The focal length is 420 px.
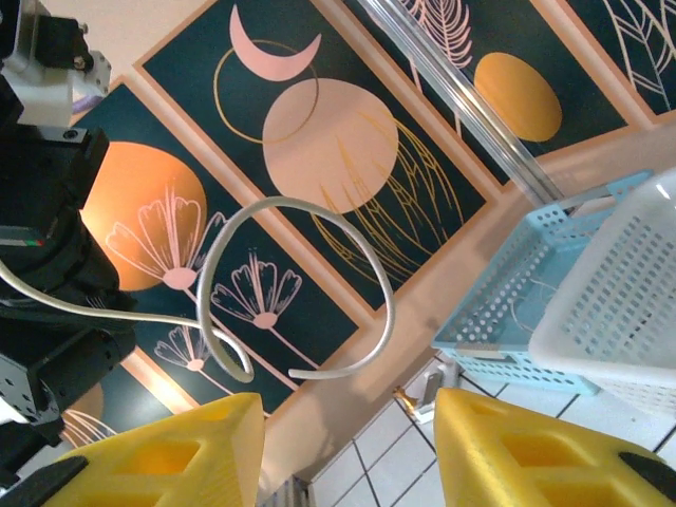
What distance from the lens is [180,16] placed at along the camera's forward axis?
72.7 centimetres

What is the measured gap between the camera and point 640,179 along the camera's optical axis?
504 millimetres

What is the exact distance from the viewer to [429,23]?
731mm

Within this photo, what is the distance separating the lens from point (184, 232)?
0.744m

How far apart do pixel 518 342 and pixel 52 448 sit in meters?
0.570

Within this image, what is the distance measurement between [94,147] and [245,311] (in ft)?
1.981

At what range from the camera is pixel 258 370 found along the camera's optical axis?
77.0 cm

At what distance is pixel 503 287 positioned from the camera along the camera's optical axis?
25.19 inches

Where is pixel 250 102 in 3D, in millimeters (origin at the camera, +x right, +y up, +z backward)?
(-157, 280, -752)

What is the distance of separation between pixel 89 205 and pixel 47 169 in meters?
0.643

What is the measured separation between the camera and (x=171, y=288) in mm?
745

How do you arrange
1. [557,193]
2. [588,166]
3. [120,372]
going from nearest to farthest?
1. [588,166]
2. [120,372]
3. [557,193]

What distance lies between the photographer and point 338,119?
2.544 ft

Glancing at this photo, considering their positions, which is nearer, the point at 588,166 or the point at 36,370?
the point at 36,370

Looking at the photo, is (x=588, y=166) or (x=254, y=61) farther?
(x=254, y=61)

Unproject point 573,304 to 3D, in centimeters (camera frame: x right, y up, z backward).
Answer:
(22.2, -4.4, -39.0)
